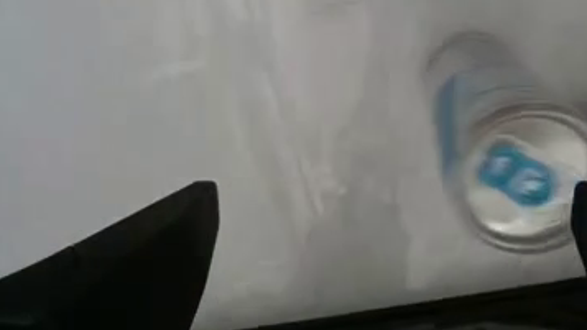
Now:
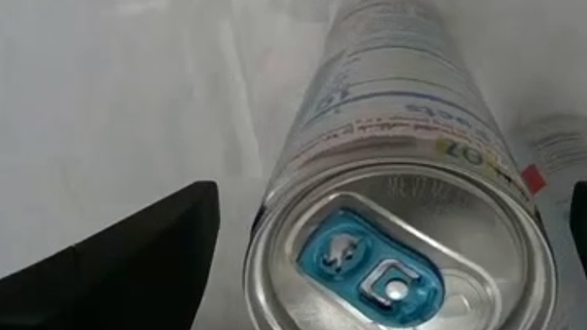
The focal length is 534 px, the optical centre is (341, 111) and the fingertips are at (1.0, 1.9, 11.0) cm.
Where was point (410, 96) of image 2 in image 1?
[514, 87]
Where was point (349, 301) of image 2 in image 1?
[510, 197]
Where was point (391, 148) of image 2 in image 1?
[518, 109]
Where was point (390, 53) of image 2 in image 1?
[492, 67]
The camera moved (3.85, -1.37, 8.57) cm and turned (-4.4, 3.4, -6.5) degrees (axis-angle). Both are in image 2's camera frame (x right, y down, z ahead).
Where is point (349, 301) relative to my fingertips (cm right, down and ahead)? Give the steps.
Same point in image 1: (510, 197)
Lens distortion: small
With the camera's turn undone = (510, 197) rotated by (4.4, -3.4, 6.5) degrees = (466, 171)
Shift in y = 171 - 301 = -130 px
Pixels from centre = 171 - 111 = 60 px
Depth = (focal length × move down - pixels from centre × move ahead) / shift = (534 × (-1.37) - 60 × 8.57) / (-130) = (-731.58 - 514.2) / (-130) = -1245.78 / (-130) = 9.6 cm
Right of the camera = (x - centre x) × depth / focal length = (349 - 341) × 9.6 / 534 = 0.1 cm
Down from the camera = (y - centre y) × depth / focal length = (301 - 111) × 9.6 / 534 = 3.4 cm
From the fingertips = (right, down, depth) - fingertips = (0.1, 3.4, 9.6) - (1.0, 1.9, 11.0) = (-0.9, 1.5, -1.4) cm
Between the fingers? yes
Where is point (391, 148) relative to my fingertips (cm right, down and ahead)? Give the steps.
Same point in image 1: (518, 109)
Lens distortion: small
With the camera's turn undone = (518, 109) rotated by (4.4, -3.4, 6.5) degrees = (485, 86)
Shift in x = 485 - 391 = 94 px
Pixels from centre = 485 - 341 = 144 px
Depth = (focal length × move right - pixels from centre × move ahead) / shift = (534 × 3.85 - 144 × 8.57) / 94 = (2055.9 - 1234.08) / 94 = 821.82 / 94 = 8.7 cm
Right of the camera = (x - centre x) × depth / focal length = (391 - 341) × 8.7 / 534 = 0.8 cm
Down from the camera = (y - centre y) × depth / focal length = (148 - 111) × 8.7 / 534 = 0.6 cm
From the fingertips = (right, down, depth) - fingertips = (0.8, 0.6, 8.7) - (1.0, 1.9, 11.0) = (-0.2, -1.3, -2.3) cm
Between the fingers? no
